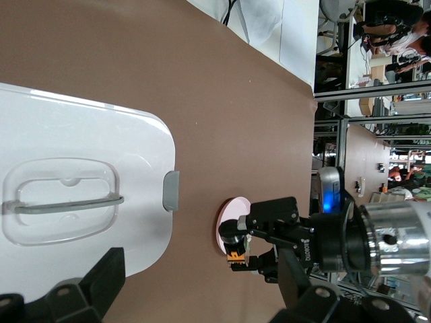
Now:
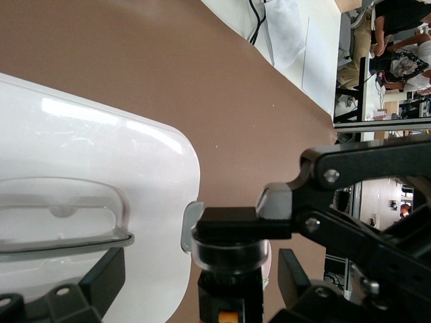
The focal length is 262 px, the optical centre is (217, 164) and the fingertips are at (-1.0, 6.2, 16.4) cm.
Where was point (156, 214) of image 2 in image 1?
[141, 182]
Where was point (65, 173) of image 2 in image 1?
[69, 154]
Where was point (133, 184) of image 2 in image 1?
[120, 160]
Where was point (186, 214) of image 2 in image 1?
[166, 181]
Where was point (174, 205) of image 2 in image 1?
[154, 174]
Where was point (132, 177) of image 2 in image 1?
[119, 155]
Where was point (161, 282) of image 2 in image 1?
[149, 233]
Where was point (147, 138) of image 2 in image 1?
[128, 123]
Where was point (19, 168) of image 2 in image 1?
[36, 153]
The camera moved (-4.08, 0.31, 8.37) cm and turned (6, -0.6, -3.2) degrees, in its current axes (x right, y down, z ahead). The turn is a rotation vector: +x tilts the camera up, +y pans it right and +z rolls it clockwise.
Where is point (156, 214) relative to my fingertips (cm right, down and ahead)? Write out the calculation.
Same point in image 1: (141, 182)
Lens distortion: small
Without the rotation = (141, 182) rotated by (-6, 0.6, 3.2) degrees = (141, 205)
Parallax in x = 141 − 156 = -15 px
Pixels from centre = 141 − 217 = -76 px
Depth = (focal length × move right − pixels from centre × move ahead) / parallax = (262 × (-4.08) − (-76) × 8.37) / (-15) = (-1068.96 − (-636.12)) / (-15) = -432.84 / (-15) = 28.9 cm
Right of the camera = (x − centre x) × depth / focal length = (156 − 217) × 28.9 / 262 = -6.7 cm
Down from the camera = (y − centre y) × depth / focal length = (214 − 164) × 28.9 / 262 = 5.5 cm
From the fingertips = (right, down, depth) − fingertips = (-6.7, 5.5, 28.9) − (-1.0, 6.2, 16.4) = (-5.7, -0.7, 12.5) cm
Between the fingers? no
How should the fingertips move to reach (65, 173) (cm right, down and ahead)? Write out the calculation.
Same point in image 1: (69, 154)
Lens distortion: small
Without the rotation = (69, 154) rotated by (-6, 0.6, 3.2) degrees = (73, 173)
Parallax in x = 73 − 65 = 8 px, too small to triangulate
Estimated depth ≈ 21.6 cm
Right of the camera ≈ -12.7 cm
Down from the camera ≈ 0.7 cm
From the fingertips = (right, down, depth) − fingertips = (-12.7, 0.7, 21.6) − (-1.0, 6.2, 16.4) = (-11.7, -5.5, 5.2) cm
Between the fingers? no
